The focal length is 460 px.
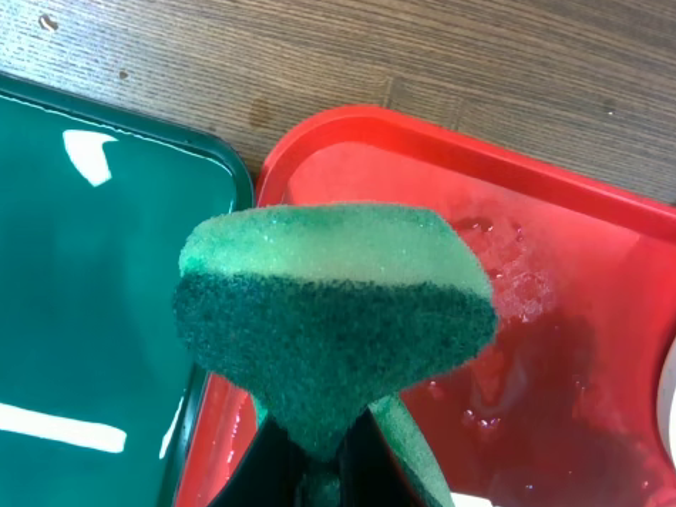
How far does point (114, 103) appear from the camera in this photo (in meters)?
0.198

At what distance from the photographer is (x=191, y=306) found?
2.79 inches

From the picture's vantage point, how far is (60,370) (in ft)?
0.686

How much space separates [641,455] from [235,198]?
0.272m

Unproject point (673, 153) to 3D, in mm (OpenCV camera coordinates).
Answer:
(177, -53, 246)

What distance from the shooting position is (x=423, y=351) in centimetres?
7.1

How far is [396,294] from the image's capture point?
0.067 metres

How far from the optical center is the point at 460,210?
22.9cm

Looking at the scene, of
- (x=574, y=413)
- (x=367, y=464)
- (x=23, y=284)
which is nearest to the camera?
(x=367, y=464)

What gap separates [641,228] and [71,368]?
291 millimetres

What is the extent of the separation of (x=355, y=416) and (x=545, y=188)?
0.628ft

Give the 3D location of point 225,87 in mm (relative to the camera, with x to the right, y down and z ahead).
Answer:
(-50, -74, 205)

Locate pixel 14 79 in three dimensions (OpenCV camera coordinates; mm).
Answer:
(-135, -73, 187)

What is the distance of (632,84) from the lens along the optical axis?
0.237 meters

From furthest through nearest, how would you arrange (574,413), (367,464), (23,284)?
(574,413)
(23,284)
(367,464)

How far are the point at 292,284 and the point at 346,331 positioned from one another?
0.010 m

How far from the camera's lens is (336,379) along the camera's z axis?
0.228 ft

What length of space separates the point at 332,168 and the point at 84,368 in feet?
0.486

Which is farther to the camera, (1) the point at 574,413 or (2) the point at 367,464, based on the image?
(1) the point at 574,413

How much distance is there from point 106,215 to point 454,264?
178mm

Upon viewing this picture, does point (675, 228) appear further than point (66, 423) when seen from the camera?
Yes

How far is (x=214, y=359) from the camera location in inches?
2.85

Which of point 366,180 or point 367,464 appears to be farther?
point 366,180
